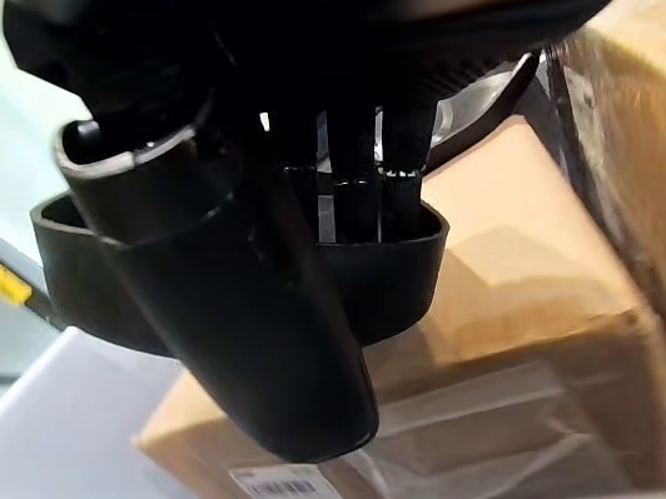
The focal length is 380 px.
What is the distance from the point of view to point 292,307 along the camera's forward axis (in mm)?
67

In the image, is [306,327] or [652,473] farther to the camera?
[652,473]

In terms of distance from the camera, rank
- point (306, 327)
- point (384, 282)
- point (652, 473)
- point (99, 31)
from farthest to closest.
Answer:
point (652, 473) → point (384, 282) → point (306, 327) → point (99, 31)

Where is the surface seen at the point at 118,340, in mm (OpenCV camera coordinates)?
(-63, 27, 107)

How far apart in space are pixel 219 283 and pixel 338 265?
38 mm

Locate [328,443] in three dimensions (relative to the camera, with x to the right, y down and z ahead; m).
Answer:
(-0.001, 0.044, 0.086)

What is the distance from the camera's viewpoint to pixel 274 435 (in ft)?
0.263

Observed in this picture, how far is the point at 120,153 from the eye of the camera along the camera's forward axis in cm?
5.5

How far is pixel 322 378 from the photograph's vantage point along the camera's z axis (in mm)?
78

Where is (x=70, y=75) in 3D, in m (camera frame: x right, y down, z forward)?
(-0.037, -0.025, 0.051)

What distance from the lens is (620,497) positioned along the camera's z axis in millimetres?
145

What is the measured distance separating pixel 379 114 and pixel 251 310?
2.57 inches

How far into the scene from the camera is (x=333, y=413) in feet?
0.273

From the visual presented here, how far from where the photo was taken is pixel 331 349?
7.8cm

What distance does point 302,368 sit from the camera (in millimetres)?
74

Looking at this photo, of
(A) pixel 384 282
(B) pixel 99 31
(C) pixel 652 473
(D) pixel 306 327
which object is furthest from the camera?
(C) pixel 652 473

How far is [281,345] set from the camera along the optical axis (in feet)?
0.229

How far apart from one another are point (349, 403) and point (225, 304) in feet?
0.133

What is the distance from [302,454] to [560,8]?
9.5cm

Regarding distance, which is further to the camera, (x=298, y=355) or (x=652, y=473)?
(x=652, y=473)

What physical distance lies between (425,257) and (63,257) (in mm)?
98

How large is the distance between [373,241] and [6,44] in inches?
3.43
